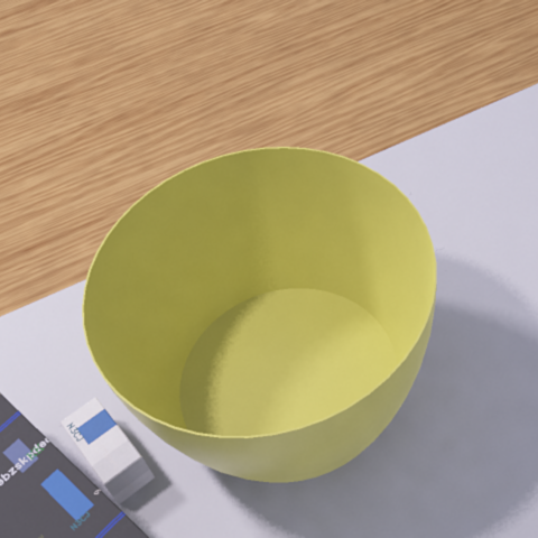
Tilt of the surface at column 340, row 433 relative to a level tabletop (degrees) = 83
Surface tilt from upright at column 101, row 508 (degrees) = 90
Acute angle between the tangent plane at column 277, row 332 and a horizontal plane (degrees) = 0
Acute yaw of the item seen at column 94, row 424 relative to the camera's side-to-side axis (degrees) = 53
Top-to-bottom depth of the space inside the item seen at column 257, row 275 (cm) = 12.3
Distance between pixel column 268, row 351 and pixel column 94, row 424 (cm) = 13.4
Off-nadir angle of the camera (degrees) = 39
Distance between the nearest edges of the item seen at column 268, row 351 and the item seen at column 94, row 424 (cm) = 2.2
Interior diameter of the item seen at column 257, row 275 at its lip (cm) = 21.6
